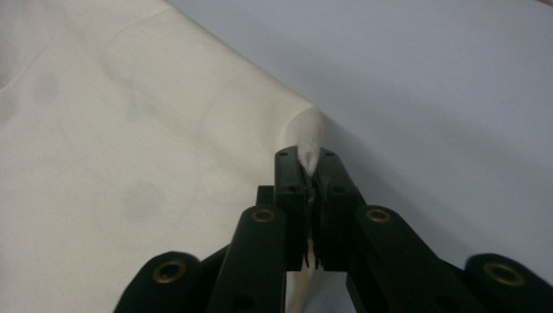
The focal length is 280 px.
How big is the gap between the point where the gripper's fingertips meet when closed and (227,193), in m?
0.042

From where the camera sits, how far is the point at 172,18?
0.634 feet

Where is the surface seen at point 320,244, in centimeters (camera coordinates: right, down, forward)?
(1.3, 2.5, 8.0)

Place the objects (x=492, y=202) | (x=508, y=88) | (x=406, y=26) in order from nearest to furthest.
(x=492, y=202) → (x=508, y=88) → (x=406, y=26)

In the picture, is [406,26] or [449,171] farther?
[406,26]

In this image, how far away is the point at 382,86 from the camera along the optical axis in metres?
0.159

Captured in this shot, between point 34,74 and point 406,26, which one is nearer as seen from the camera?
point 406,26

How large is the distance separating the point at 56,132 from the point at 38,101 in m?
0.033

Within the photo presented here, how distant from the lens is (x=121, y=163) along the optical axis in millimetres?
163

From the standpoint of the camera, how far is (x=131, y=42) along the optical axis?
0.633 feet

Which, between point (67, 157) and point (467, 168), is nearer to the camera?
point (467, 168)

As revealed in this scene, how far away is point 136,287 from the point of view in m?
0.054

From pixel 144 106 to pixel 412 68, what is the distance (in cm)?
16.1

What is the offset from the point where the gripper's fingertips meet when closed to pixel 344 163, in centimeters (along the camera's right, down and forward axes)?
(2.6, -0.3, 3.2)

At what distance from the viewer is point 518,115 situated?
0.470ft

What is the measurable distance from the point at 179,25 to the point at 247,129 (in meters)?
0.098

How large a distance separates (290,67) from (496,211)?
128mm

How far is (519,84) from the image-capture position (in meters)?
0.150

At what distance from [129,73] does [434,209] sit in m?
0.194

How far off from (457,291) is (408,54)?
0.150 meters

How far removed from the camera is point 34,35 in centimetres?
21.6

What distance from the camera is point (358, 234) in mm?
69

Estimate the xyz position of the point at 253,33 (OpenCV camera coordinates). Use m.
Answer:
(-0.015, -0.081, 0.186)

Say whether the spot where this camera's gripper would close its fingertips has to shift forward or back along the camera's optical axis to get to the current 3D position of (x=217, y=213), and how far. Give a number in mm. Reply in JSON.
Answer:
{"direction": "forward", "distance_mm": 20}

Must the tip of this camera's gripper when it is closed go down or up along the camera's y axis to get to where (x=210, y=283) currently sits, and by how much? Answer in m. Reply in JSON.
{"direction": "down", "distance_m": 0.022}

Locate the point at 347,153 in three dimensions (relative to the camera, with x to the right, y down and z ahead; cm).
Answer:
(3.7, -0.1, 14.6)

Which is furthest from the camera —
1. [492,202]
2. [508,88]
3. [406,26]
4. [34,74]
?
[34,74]
